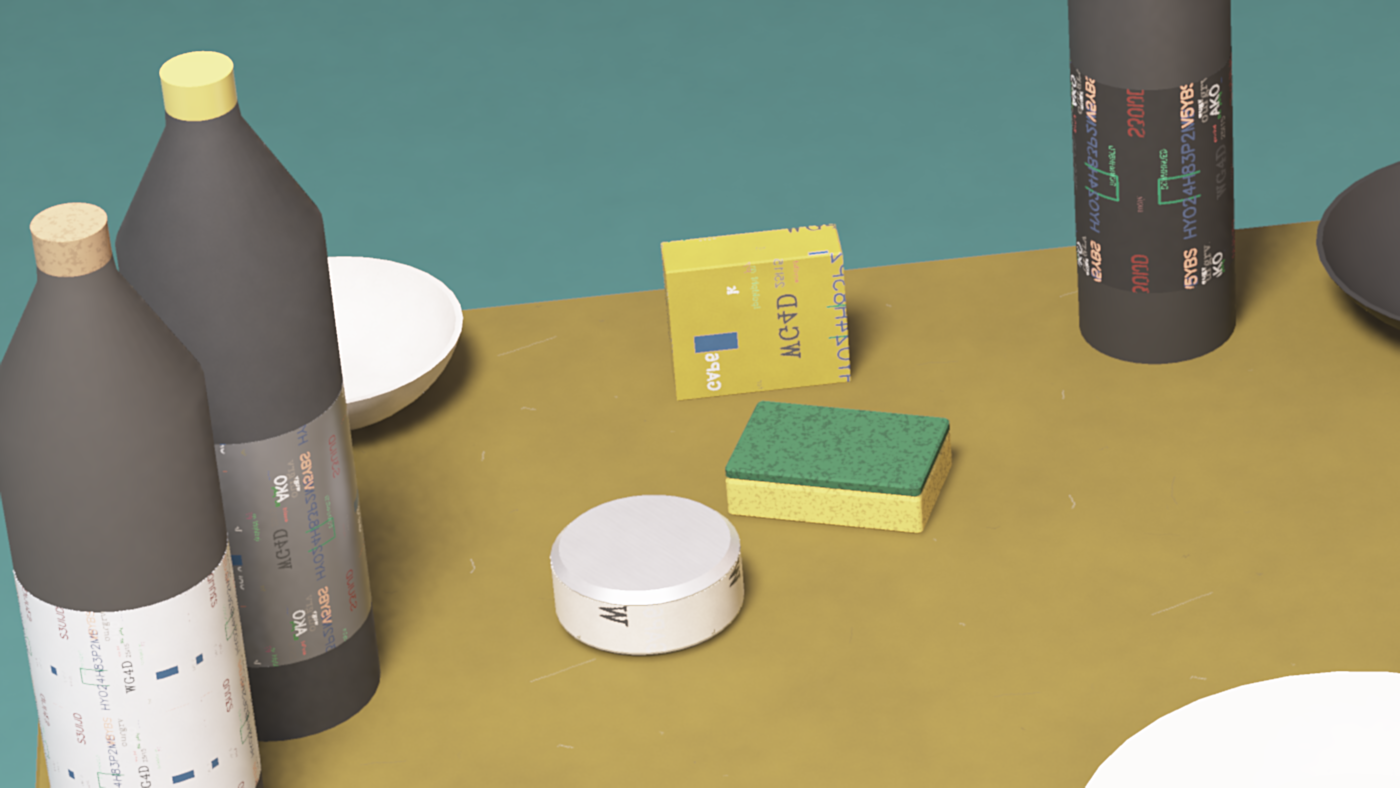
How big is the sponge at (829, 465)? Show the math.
Real size: about 9.9 cm
Opposite edges: (731, 455), (945, 477)
Apparent size = sqrt((945 - 731)^2 + (477 - 455)^2) = 215 px
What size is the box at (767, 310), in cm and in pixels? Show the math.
Real size: about 8.4 cm
Opposite edges: (668, 321), (844, 302)
Apparent size = sqrt((844 - 668)^2 + (321 - 302)^2) = 177 px
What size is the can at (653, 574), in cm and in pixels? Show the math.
Real size: about 8.4 cm
Opposite edges: (553, 585), (741, 566)
Apparent size = sqrt((741 - 553)^2 + (585 - 566)^2) = 189 px
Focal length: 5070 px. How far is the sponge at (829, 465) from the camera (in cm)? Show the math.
Distance from the camera = focal length * real size / apparent size = 5070 * 9.9 / 215 = 233.5 cm
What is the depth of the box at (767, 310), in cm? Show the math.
Distance from the camera = focal length * real size / apparent size = 5070 * 8.4 / 177 = 240.6 cm
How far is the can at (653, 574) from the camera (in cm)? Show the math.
Distance from the camera = focal length * real size / apparent size = 5070 * 8.4 / 189 = 225.3 cm
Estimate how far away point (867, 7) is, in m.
4.050
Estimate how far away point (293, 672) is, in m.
2.201
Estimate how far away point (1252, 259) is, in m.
2.505
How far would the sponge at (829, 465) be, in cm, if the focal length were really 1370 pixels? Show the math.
Distance from the camera = focal length * real size / apparent size = 1370 * 9.9 / 215 = 63.1 cm
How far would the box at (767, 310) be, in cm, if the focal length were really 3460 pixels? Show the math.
Distance from the camera = focal length * real size / apparent size = 3460 * 8.4 / 177 = 164.2 cm
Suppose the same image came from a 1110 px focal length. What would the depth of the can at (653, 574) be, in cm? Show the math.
Distance from the camera = focal length * real size / apparent size = 1110 * 8.4 / 189 = 49.3 cm
